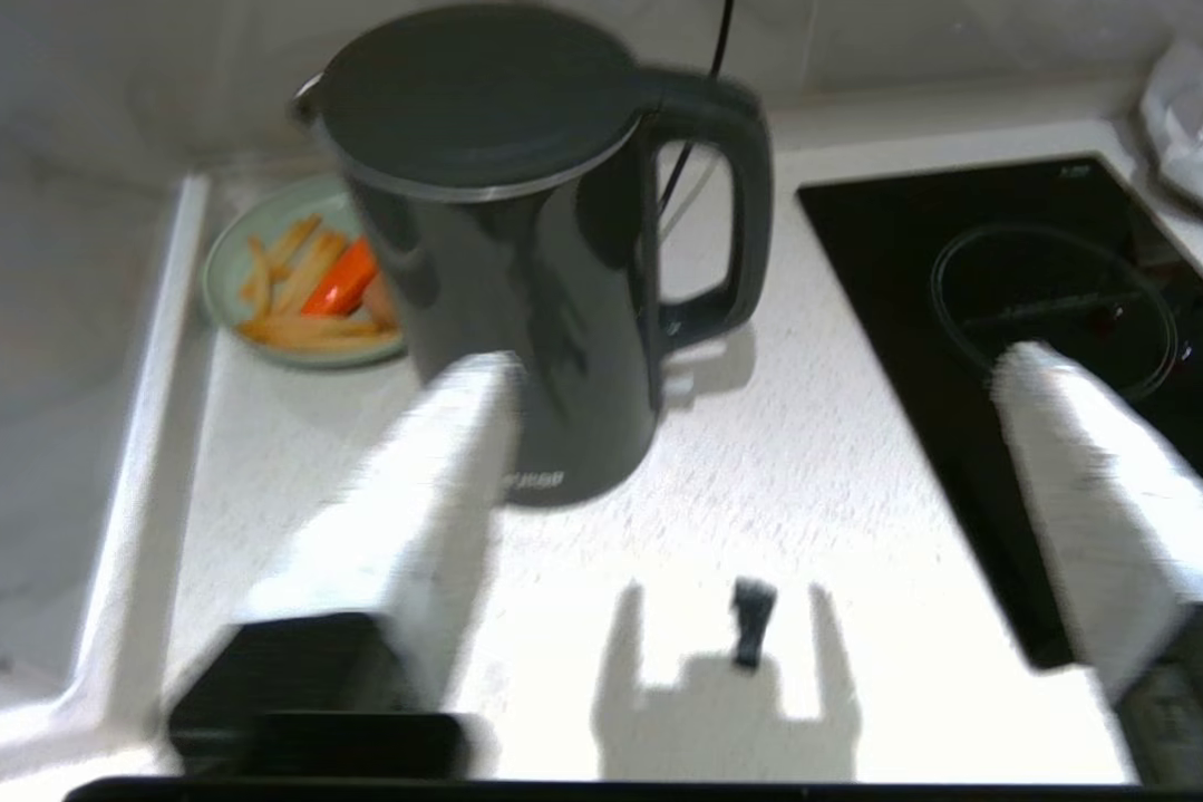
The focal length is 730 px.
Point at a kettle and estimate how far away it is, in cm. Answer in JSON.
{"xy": [504, 255], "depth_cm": 28.7}
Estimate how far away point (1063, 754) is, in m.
0.383
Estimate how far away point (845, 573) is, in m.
0.434
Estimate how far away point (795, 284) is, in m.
0.568
